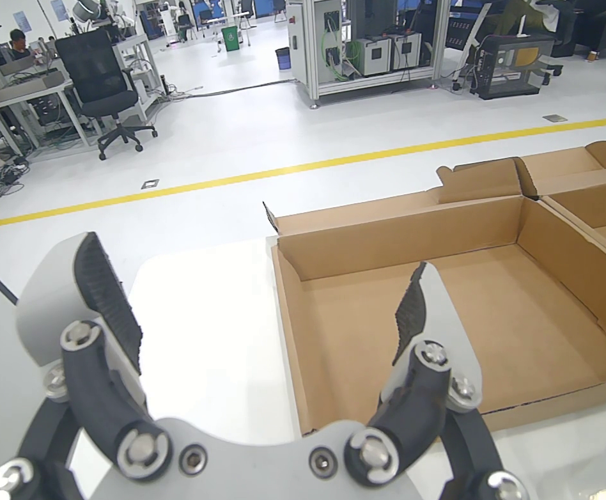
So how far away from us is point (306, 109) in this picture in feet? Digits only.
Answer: 9.7
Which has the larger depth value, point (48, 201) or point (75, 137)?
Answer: point (75, 137)
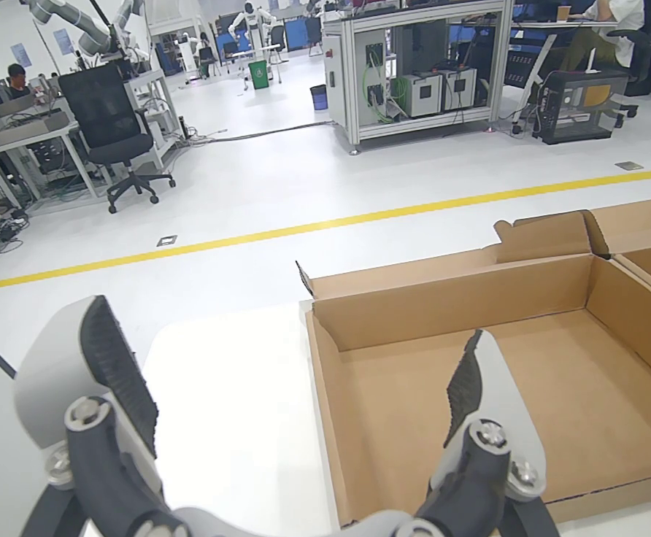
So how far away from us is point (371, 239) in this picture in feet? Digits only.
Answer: 6.5
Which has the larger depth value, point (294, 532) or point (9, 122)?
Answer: point (9, 122)
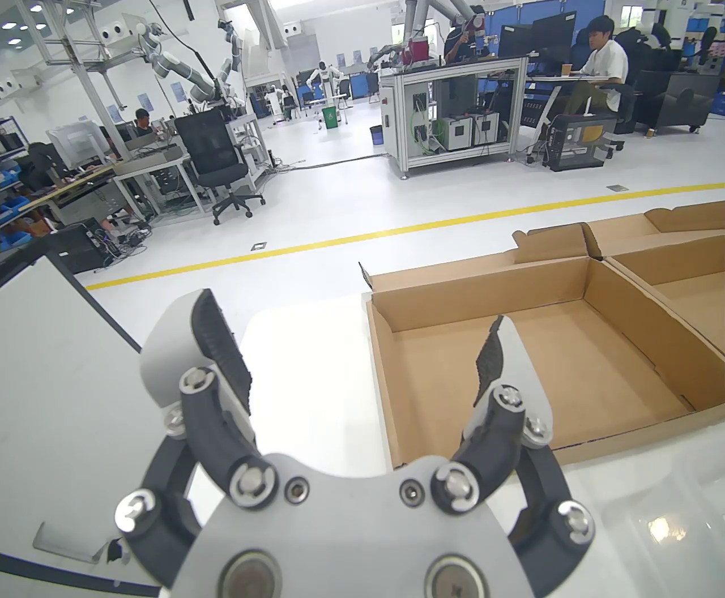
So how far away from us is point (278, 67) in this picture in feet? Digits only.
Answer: 17.6
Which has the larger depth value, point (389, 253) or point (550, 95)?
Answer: point (550, 95)
